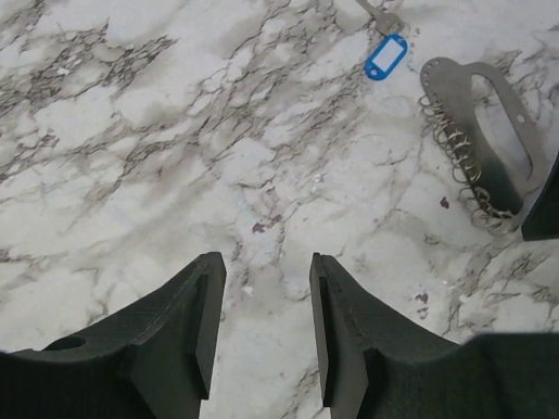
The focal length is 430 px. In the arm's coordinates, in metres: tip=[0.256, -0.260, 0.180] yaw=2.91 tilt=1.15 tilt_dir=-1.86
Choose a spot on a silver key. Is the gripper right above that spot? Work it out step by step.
Silver key: pixel (389, 24)
Where the gripper would land: (247, 299)
Error right in the picture: about 0.119 m
Error up in the picture: about 0.239 m
Picture right, in the arm's axes = (cos(yaw), sin(yaw)) = (cos(2.91), sin(2.91)) = (-0.973, 0.230)
Picture up, in the arm's axes = (-sin(yaw), cos(yaw)) = (-0.230, -0.973)
Move = error right * picture right + error up * picture up = 0.119 * (-0.973, 0.230) + 0.239 * (-0.230, -0.973) = (-0.171, -0.205) m
Goal = tip + move = (0.256, -0.260) + (-0.171, -0.205) = (0.085, -0.465) m
Length of the move = sqrt((-0.171)^2 + (-0.205)^2) = 0.267 m
Lined up (within 0.02 m)? 0.267 >= 0.02, so no
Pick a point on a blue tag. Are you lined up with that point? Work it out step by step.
Blue tag: pixel (392, 51)
Where the gripper would land: (247, 299)
Error right in the picture: about 0.119 m
Error up in the picture: about 0.209 m
Picture right, in the arm's axes = (cos(yaw), sin(yaw)) = (cos(2.91), sin(2.91)) = (-0.973, 0.230)
Picture up, in the arm's axes = (-sin(yaw), cos(yaw)) = (-0.230, -0.973)
Move = error right * picture right + error up * picture up = 0.119 * (-0.973, 0.230) + 0.209 * (-0.230, -0.973) = (-0.164, -0.176) m
Goal = tip + move = (0.256, -0.260) + (-0.164, -0.176) = (0.092, -0.436) m
Length of the move = sqrt((-0.164)^2 + (-0.176)^2) = 0.241 m
Lined up (within 0.02 m)? 0.241 >= 0.02, so no
